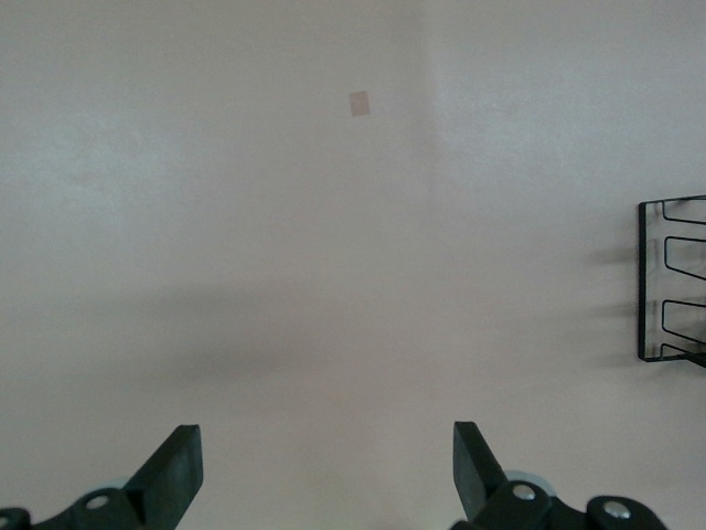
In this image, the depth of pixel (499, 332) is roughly 23.8 in.
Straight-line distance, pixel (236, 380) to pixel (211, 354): 2.0 in.
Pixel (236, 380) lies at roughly 24.3 in from the camera.
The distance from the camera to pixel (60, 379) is 24.3 in.
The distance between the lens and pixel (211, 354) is 24.0 in.
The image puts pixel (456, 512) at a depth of 25.6 in.
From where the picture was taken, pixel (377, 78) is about 21.8 in away.
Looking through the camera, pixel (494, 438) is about 24.8 in away.
